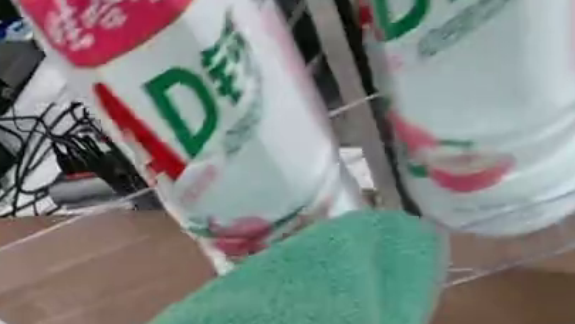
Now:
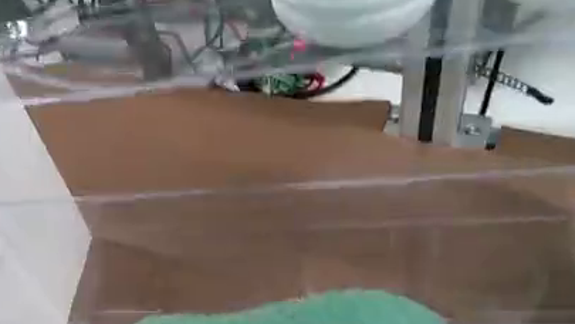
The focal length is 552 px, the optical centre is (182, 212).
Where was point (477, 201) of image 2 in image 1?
[482, 283]
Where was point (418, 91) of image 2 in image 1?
[391, 195]
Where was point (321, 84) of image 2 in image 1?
hidden
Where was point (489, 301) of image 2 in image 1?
out of view
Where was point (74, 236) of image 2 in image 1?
out of view
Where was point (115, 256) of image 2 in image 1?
out of view
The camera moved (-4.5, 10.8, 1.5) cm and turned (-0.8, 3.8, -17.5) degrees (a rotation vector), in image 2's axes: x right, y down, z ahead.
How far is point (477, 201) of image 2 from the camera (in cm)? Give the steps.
In image 1: (482, 283)
Lens distortion: small
Without the rotation = (482, 283) rotated by (0.8, -3.8, 17.5) degrees = (404, 352)
Shift in y = 352 - 201 = 151 px
Pixels from centre = 352 - 212 = 140 px
Depth = (focal length * move down - pixels from centre * move ahead) / shift = (552 * 10.8 - 140 * 1.5) / 151 = (5961.6 - 210) / 151 = 5751.6 / 151 = 38.1 cm
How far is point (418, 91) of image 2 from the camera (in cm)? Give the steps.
In image 1: (391, 195)
Lens distortion: small
Without the rotation = (391, 195) rotated by (0.8, -3.8, 17.5) degrees = (347, 245)
Shift in y = 245 - 91 = 154 px
Pixels from centre = 245 - 212 = 33 px
Depth = (focal length * move down - pixels from centre * move ahead) / shift = (552 * 10.8 - 33 * 1.5) / 154 = (5961.6 - 49.5) / 154 = 5912.1 / 154 = 38.4 cm
